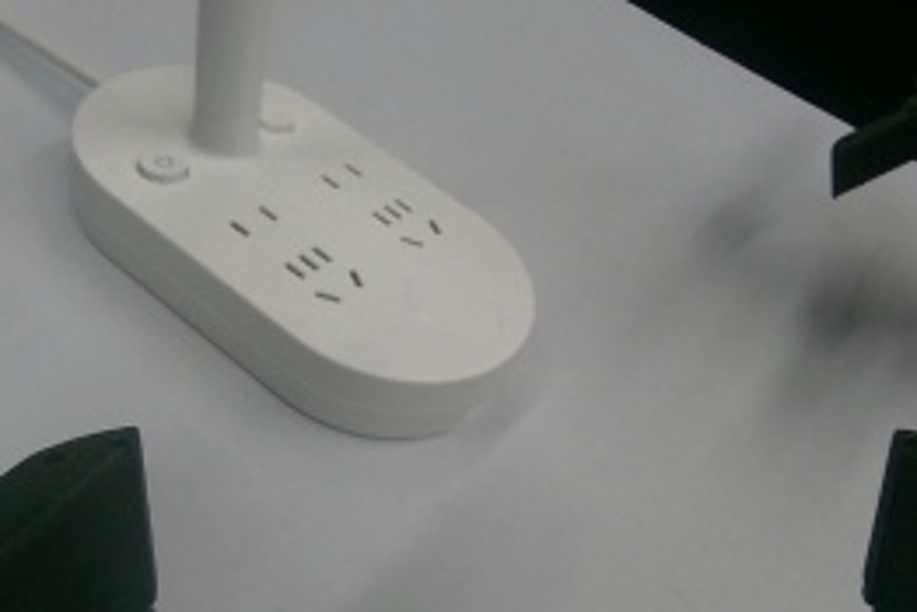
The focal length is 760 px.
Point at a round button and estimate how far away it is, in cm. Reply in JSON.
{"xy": [162, 162], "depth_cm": 24.8}
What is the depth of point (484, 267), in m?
0.263
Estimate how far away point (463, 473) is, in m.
0.245
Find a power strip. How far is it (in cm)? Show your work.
Location: (320, 260)
Edge pixels: (86, 105), (493, 384)
Apparent span = √((493 − 86)² + (384 − 105)²) = 493 px
True span ≈ 17.0 cm
Distance = focal length × true span / apparent span = 760 × 17.0 / 493 = 26.2 cm
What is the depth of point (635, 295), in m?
0.329
